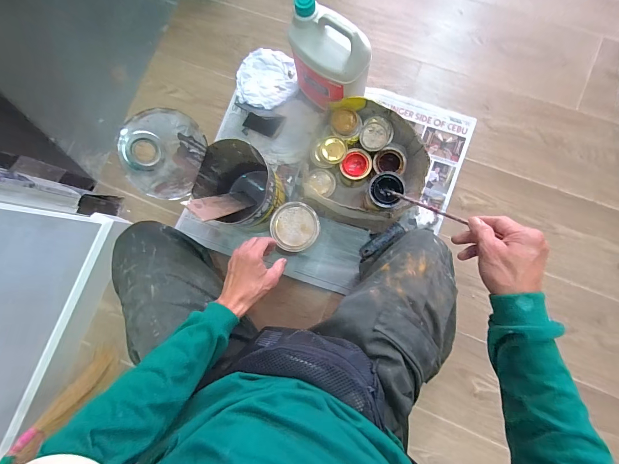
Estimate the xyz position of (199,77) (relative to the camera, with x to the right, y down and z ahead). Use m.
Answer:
(-0.315, -0.441, 0.822)

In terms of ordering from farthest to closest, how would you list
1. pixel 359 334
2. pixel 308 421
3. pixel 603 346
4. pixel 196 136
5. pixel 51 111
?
pixel 51 111, pixel 603 346, pixel 196 136, pixel 359 334, pixel 308 421

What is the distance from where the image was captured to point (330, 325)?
1.630ft

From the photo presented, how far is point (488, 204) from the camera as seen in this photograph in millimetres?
702

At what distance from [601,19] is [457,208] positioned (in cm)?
60.0

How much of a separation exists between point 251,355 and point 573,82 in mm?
965

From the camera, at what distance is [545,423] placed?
287 millimetres

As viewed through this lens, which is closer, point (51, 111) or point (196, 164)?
point (196, 164)

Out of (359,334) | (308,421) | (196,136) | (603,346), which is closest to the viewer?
(308,421)

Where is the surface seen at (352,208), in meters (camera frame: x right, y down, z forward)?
(0.092, -0.050, 0.617)

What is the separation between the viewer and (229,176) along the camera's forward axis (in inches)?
27.44

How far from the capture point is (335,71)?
1.927 ft

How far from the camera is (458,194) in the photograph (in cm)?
71.2

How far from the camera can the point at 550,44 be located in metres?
0.72

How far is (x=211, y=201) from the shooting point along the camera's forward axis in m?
0.60

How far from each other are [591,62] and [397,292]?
2.598 feet

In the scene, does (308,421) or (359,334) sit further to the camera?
(359,334)

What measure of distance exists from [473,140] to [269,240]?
59.4 cm

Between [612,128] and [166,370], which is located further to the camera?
[612,128]

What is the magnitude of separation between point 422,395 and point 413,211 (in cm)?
43.7

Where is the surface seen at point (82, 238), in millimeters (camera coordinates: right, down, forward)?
(-544, 15, 689)

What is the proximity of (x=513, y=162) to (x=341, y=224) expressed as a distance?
1.502ft

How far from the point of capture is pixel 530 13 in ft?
2.41
